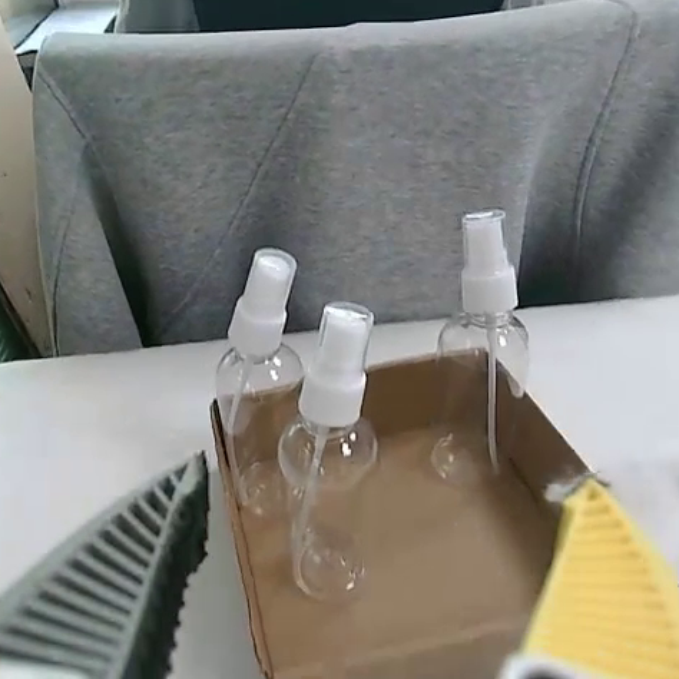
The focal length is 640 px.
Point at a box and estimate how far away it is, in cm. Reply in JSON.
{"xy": [410, 565], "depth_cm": 32.1}
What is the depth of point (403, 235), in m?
0.47
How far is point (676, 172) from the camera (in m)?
0.44
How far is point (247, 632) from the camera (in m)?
0.31
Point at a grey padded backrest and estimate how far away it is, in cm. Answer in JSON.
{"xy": [368, 151], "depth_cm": 42.4}
